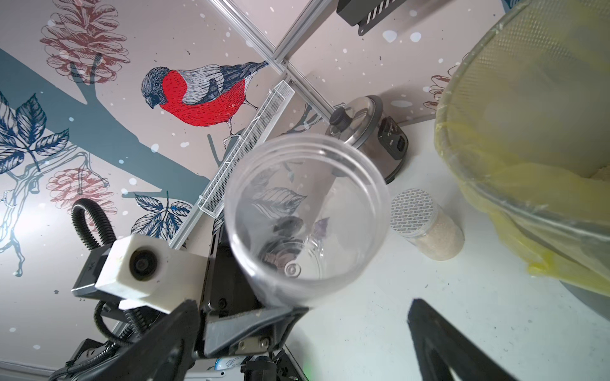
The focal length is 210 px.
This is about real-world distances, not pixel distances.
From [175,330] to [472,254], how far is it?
0.461 m

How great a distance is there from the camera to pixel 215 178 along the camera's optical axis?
0.671 meters

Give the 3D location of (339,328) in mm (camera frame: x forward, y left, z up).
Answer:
(498, -85, -306)

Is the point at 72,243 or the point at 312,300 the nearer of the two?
the point at 312,300

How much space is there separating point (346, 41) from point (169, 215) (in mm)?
696

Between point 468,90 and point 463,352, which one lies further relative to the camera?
point 468,90

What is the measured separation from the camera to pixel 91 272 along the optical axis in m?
0.138

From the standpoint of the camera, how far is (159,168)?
0.619 m

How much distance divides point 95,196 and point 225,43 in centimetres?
56.1

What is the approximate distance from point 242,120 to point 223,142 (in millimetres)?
96

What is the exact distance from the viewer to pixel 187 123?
65.3 cm

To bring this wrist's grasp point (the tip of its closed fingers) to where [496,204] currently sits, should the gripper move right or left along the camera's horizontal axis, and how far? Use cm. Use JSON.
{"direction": "right", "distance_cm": 12.9}

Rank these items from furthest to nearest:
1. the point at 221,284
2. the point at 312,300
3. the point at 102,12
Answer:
1. the point at 102,12
2. the point at 221,284
3. the point at 312,300

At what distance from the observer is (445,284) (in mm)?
385

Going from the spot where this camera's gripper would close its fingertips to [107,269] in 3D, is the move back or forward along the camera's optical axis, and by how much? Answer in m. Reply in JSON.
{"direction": "forward", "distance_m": 0.036}

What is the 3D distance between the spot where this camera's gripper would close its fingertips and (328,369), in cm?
49.6

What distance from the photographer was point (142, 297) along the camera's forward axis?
13.9 centimetres

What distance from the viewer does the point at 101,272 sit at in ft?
0.432

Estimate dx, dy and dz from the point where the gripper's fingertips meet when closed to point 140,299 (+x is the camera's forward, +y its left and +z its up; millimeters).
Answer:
(50, 112, -20)

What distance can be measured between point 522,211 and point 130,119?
0.781m

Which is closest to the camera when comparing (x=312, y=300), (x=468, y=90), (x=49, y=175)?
(x=312, y=300)

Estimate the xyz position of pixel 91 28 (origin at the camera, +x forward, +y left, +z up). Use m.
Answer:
(0.540, 0.538, 0.377)

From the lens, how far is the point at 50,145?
1.678 feet

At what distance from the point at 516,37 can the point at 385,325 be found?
0.454 m

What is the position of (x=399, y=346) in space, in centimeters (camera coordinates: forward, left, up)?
(39.1, -17.6, -27.1)

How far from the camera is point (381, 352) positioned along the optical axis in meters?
0.407

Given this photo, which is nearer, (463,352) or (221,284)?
(463,352)
